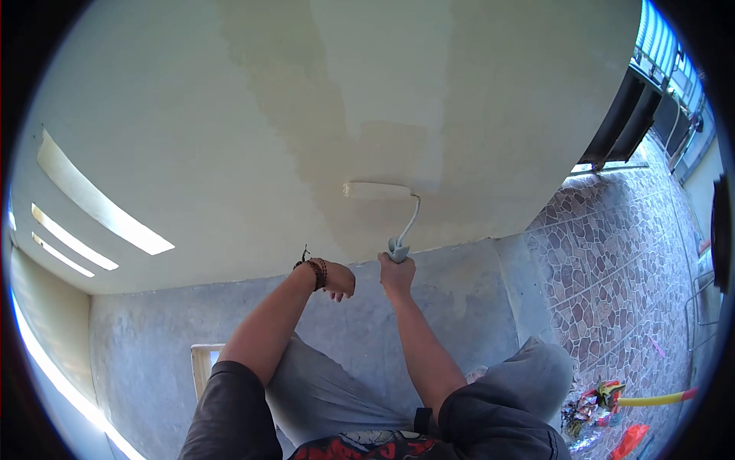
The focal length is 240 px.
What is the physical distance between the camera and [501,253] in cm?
68.9

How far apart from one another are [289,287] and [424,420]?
0.977 feet

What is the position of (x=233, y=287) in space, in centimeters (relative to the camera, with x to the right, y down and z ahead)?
(-47.3, 18.9, 70.8)

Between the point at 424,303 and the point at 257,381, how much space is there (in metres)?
0.511

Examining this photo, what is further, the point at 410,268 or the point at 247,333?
the point at 410,268

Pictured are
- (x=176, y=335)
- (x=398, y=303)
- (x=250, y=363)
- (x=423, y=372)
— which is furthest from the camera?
(x=176, y=335)

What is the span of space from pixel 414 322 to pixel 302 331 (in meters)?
0.409

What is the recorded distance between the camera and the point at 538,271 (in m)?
0.656

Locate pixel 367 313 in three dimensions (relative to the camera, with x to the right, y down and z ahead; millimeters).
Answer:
(-5, 230, 647)

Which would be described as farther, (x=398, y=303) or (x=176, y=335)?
(x=176, y=335)

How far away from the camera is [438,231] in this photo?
0.594 meters

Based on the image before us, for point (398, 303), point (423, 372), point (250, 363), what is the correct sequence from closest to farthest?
1. point (250, 363)
2. point (423, 372)
3. point (398, 303)

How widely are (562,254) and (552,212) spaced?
18.9cm

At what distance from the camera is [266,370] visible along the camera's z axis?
0.253 m

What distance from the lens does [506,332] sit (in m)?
0.561

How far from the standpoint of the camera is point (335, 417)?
272 mm

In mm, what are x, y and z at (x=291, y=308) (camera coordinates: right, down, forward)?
(-115, 110, 319)

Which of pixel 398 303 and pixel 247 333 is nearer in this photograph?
pixel 247 333

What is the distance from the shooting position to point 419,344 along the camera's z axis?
36.7cm

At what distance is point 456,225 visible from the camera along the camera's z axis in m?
0.591

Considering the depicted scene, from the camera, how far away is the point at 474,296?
0.629 metres

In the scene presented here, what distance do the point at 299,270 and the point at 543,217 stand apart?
90.6 cm

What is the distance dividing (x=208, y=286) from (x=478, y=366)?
0.942m
